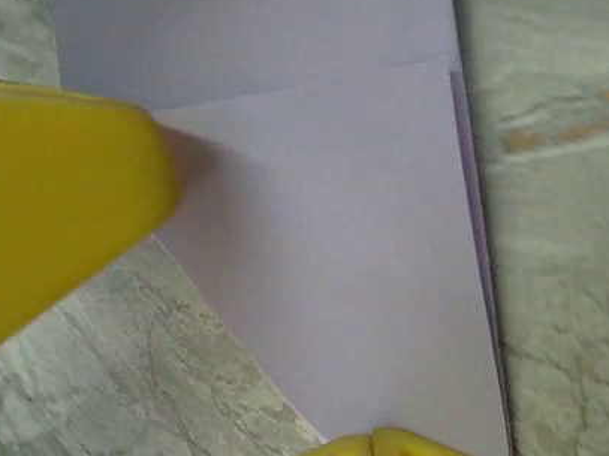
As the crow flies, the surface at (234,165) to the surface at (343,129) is 2.7 centimetres.
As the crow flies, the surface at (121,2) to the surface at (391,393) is 9.0 centimetres.
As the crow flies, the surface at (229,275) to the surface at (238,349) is 1.7 centimetres.
